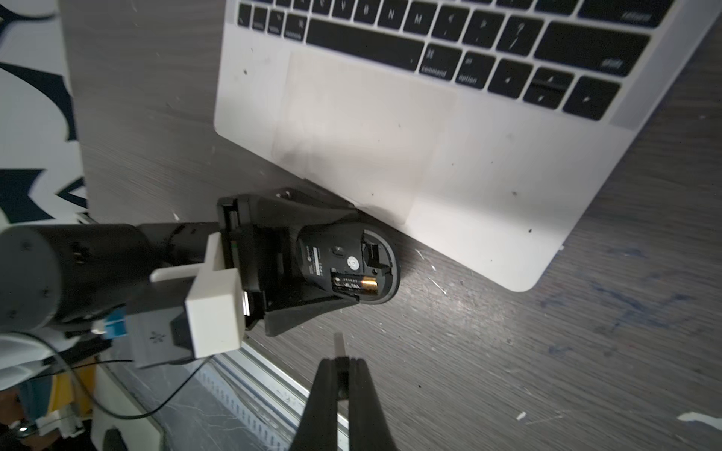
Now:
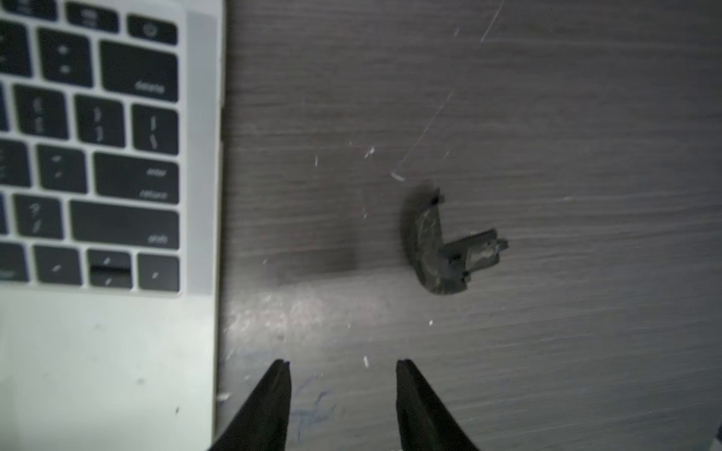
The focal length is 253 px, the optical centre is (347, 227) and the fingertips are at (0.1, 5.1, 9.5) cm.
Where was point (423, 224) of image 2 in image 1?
out of view
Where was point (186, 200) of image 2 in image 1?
[669, 25]
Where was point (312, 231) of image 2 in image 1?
out of view
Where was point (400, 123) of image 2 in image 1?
out of view
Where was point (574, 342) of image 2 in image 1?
out of view
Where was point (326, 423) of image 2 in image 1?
[661, 332]
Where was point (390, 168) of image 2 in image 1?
out of view
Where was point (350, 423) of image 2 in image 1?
[698, 350]
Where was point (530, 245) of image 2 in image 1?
out of view
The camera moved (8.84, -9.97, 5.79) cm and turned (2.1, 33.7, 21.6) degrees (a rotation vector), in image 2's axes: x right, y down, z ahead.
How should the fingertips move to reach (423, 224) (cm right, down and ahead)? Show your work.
Same point in image 1: out of view, so can't triangulate
Estimated depth ≈ 12.9 cm
Right of the camera = (x - centre x) · depth / focal length = (423 - 347) · 12.9 / 253 = 3.9 cm
Down from the camera = (y - centre y) · depth / focal length = (224 - 227) · 12.9 / 253 = -0.2 cm
Offset = (right, down, depth) - fingertips = (3.9, -0.2, 12.9) - (0.1, 5.1, 9.5) = (3.8, -5.3, 3.4) cm
Would closing now pinch that exact spot? no
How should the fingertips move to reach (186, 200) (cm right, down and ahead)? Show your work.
Same point in image 1: (669, 25)
Lens distortion: small
Corrected for the turn = (669, 25) rotated by (-2.1, -33.7, -21.6) degrees = (374, 50)
Parallax in x = 374 - 186 = 188 px
Pixels from centre = 374 - 347 = 27 px
Depth = (focal length · move right - pixels from centre · move ahead) / parallax = (253 · 8.84 - 27 · 5.79) / 188 = (2236.52 - 156.33) / 188 = 2080.19 / 188 = 11.1 cm
Right of the camera = (x - centre x) · depth / focal length = (186 - 347) · 11.1 / 253 = -7.1 cm
Down from the camera = (y - centre y) · depth / focal length = (200 - 227) · 11.1 / 253 = -1.2 cm
Offset = (right, down, depth) - fingertips = (-7.1, -1.2, 11.1) - (0.1, 5.1, 9.5) = (-7.2, -6.3, 1.6) cm
Would closing now pinch that exact spot? no
